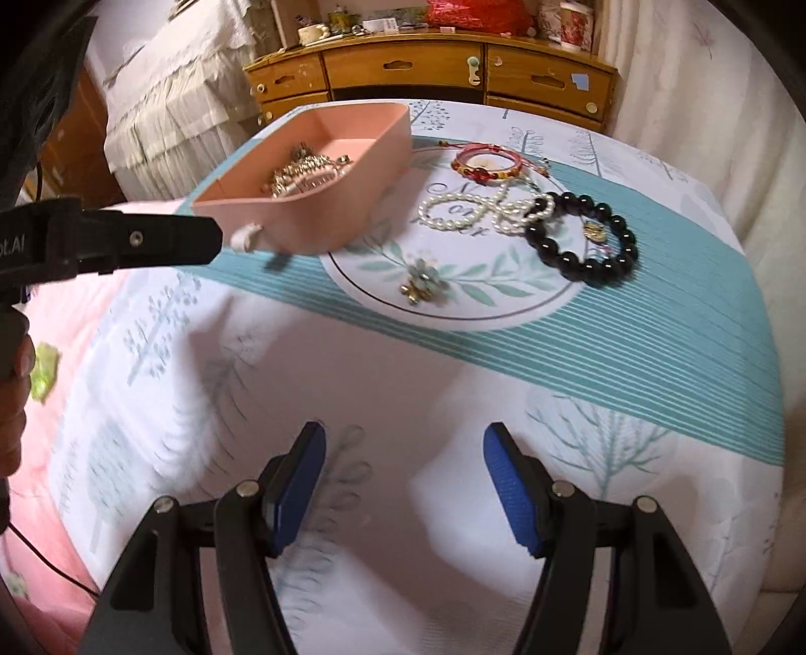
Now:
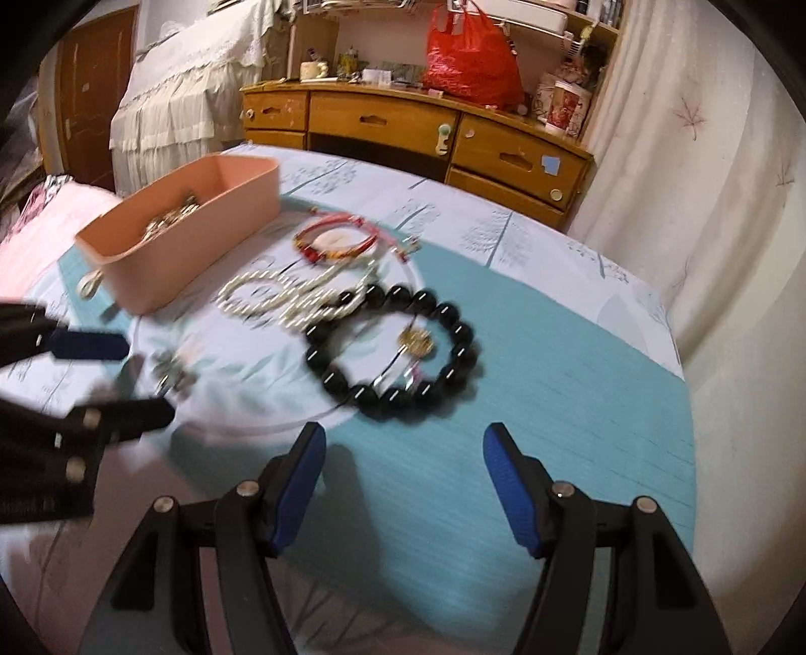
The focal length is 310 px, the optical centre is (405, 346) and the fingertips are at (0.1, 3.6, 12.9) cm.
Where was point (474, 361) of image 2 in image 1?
[634, 242]
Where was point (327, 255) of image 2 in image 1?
[497, 175]
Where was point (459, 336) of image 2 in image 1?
[620, 226]
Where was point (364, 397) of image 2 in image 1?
[594, 269]
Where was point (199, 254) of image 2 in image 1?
[375, 186]
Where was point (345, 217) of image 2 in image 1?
[481, 145]
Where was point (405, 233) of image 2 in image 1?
[531, 154]
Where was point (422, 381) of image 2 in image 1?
[617, 256]
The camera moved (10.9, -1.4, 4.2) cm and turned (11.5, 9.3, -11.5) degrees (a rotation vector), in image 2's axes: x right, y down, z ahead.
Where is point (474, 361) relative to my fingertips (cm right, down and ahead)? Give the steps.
Match in image 1: (634, 242)
Lens distortion: too large to triangulate
Depth ~ 15.8 cm
Right of the camera = (x - centre x) * depth / focal length = (474 - 405) * 15.8 / 310 = 3.5 cm
Down from the camera = (y - centre y) * depth / focal length = (361 - 346) * 15.8 / 310 = 0.8 cm
From the fingertips = (right, down, depth) - fingertips = (3.5, 0.8, 15.8) - (0.1, 3.6, 12.9) = (3.4, -2.8, 2.9) cm
Would closing now pinch that exact spot? no
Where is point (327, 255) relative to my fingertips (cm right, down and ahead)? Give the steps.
Match in image 1: (497, 175)
Lens distortion: too large to triangulate
Depth ~ 19.9 cm
Right of the camera ~ -5.3 cm
Down from the camera ~ -6.2 cm
From the fingertips = (right, down, depth) - fingertips = (-5.3, -6.2, 19.9) - (0.1, 3.6, 12.9) = (-5.4, -9.8, 7.0) cm
Would closing now pinch that exact spot? no
